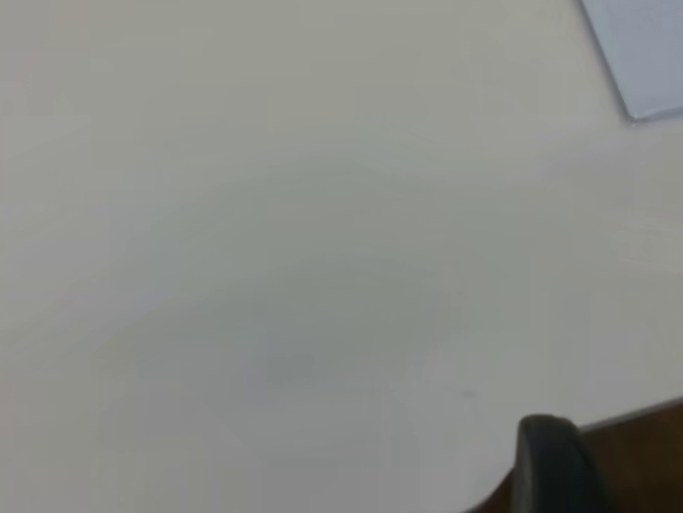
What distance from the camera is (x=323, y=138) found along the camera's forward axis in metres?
0.562

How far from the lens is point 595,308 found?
496 millimetres

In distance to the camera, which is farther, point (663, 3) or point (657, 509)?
point (657, 509)

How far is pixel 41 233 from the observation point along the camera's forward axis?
547 mm

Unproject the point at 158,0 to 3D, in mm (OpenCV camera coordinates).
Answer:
(-132, -185, 622)

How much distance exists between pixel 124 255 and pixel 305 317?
124 mm

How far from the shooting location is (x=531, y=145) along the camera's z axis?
1.795 feet

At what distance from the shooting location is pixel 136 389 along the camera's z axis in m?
0.497

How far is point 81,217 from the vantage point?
0.550m

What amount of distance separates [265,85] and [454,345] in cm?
22.6

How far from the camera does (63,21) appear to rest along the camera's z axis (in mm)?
620

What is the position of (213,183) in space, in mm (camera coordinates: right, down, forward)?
(-83, -48, 553)

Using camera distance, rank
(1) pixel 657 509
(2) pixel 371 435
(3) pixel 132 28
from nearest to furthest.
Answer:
(2) pixel 371 435
(3) pixel 132 28
(1) pixel 657 509

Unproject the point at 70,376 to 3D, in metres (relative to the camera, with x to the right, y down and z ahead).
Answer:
(-0.160, 0.071, 0.504)

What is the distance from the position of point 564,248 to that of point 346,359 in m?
0.150

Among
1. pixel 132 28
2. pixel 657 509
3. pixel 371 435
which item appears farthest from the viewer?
pixel 657 509

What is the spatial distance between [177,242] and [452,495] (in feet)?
0.755

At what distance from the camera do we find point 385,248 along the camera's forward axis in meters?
0.524

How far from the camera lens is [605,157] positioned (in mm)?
539

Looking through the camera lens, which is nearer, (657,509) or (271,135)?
(271,135)

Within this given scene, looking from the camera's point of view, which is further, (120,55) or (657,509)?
(657,509)

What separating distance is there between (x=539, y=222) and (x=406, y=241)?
0.275 feet

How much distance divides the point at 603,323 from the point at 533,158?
0.119 meters
